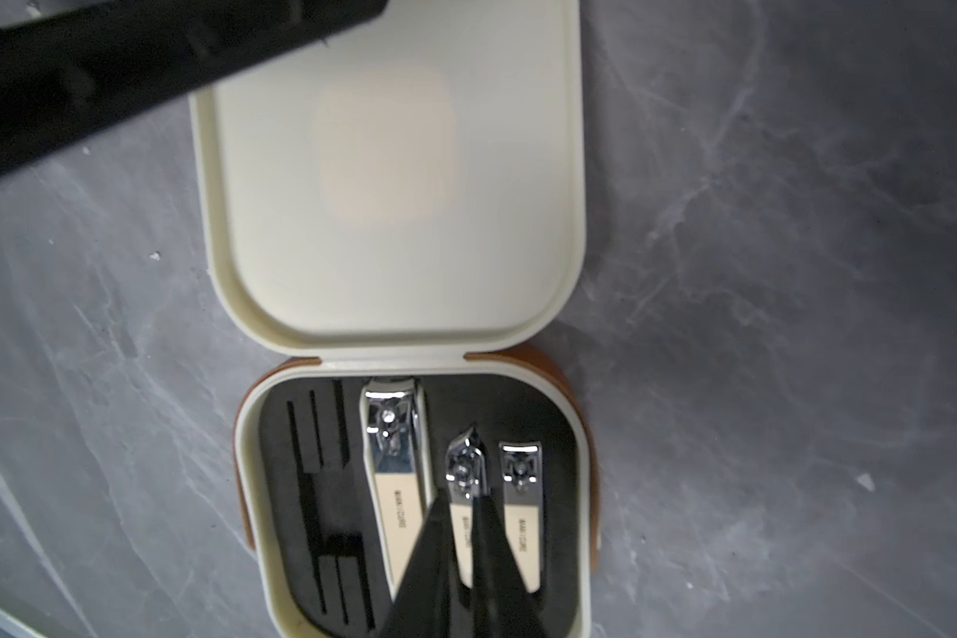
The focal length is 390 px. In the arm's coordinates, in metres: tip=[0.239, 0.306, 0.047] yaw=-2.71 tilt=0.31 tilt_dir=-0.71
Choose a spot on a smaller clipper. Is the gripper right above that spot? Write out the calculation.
Smaller clipper: at (520, 501)
Spot straight below the gripper: (453, 468)
Gap right in the image ≈ 0.019 m
Gap up in the image ≈ -0.008 m
Image right, in the arm's axes = (cos(yaw), sin(yaw)) = (cos(-2.71), sin(-2.71)) = (-0.908, -0.418)
Image up, in the arm's axes = (-sin(yaw), cos(yaw)) = (0.418, -0.908)
Move = gap right × image right + gap up × image up = 0.019 × (-0.908, -0.418) + (-0.008) × (0.418, -0.908) = (-0.021, -0.001) m
Target = tip + move = (0.239, 0.306) + (-0.021, -0.001) = (0.218, 0.305) m
Distance to move = √((-0.021)² + (-0.001)²) = 0.021 m
Lined up (within 0.02 m)? 0.021 ≥ 0.02, so no
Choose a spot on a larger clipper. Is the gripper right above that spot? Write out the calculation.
Larger clipper: at (395, 475)
Spot straight below the gripper: (453, 468)
Gap right in the image ≈ -0.017 m
Gap up in the image ≈ -0.004 m
Image right, in the arm's axes = (cos(yaw), sin(yaw)) = (cos(-2.71), sin(-2.71)) = (-0.908, -0.418)
Image up, in the arm's axes = (-sin(yaw), cos(yaw)) = (0.418, -0.908)
Move = gap right × image right + gap up × image up = -0.017 × (-0.908, -0.418) + (-0.004) × (0.418, -0.908) = (0.014, 0.011) m
Target = tip + move = (0.239, 0.306) + (0.014, 0.011) = (0.253, 0.317) m
Distance to move = √(0.014² + 0.011²) = 0.018 m
Lined up (within 0.02 m)? 0.018 < 0.02, so yes
